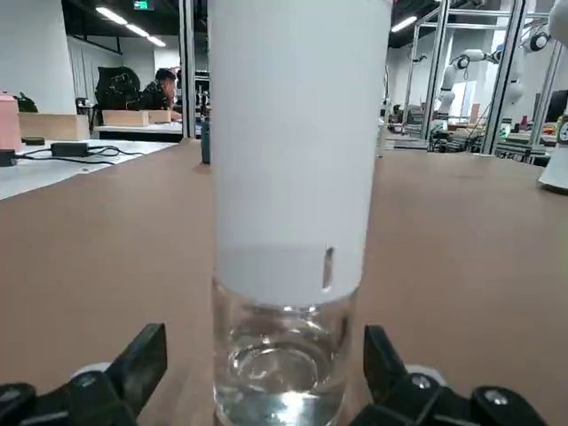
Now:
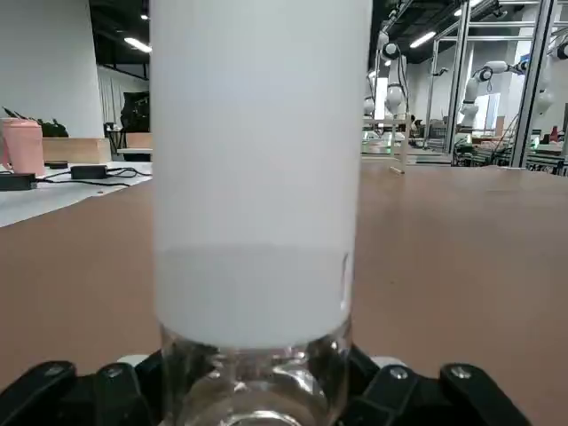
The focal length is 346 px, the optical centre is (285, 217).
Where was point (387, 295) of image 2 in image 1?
[367, 265]
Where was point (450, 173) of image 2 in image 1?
[426, 158]
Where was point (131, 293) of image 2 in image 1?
[135, 262]
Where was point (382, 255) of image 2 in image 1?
hidden
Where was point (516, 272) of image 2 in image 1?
[478, 246]
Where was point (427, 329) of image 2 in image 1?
[401, 292]
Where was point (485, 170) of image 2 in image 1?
[458, 157]
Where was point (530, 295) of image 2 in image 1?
[488, 266]
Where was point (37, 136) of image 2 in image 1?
[14, 111]
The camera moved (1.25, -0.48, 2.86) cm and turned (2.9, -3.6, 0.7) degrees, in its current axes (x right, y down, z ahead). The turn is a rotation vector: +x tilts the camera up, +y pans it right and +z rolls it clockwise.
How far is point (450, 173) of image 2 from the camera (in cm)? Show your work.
Same point in image 1: (426, 158)
Lens distortion: small
With the camera's turn undone = (426, 158) rotated by (-2.9, 3.6, -0.7) degrees = (450, 173)
Disparity in x = 450 - 450 = 0 px, too small to triangulate
Depth ≈ 107.5 cm
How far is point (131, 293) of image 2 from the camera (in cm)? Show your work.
Same point in image 1: (135, 262)
Lens distortion: small
With the camera's turn undone = (135, 262) rotated by (-2.9, 3.6, -0.7) degrees = (160, 280)
Disparity in x = 160 - 131 = 29 px
Pixels from centre = 160 - 285 = -125 px
Depth = (focal length · move right - pixels from centre · move ahead) / disparity = (346 · 1.25 - (-125) · 2.86) / 29 = (432.5 - (-357.5)) / 29 = 790 / 29 = 27.2 cm
